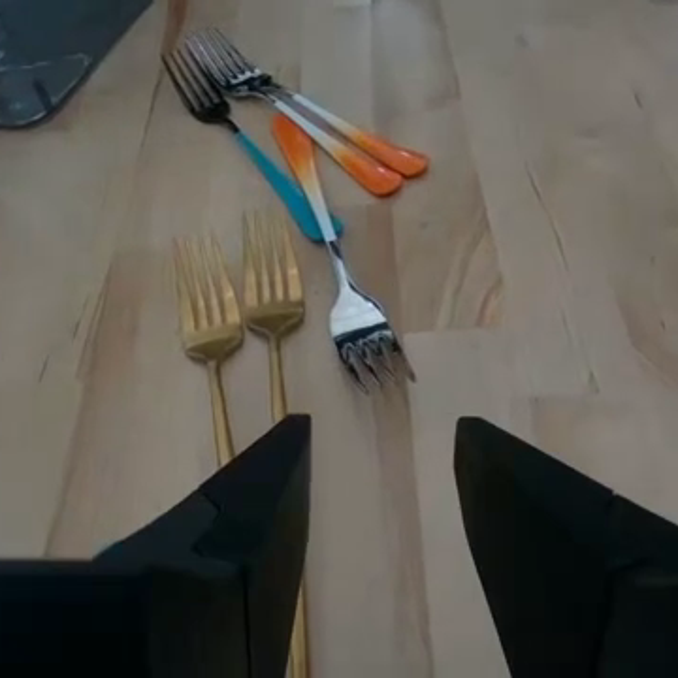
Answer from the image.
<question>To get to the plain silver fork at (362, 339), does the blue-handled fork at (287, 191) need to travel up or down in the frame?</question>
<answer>down</answer>
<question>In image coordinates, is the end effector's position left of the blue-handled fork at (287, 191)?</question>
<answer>No</answer>
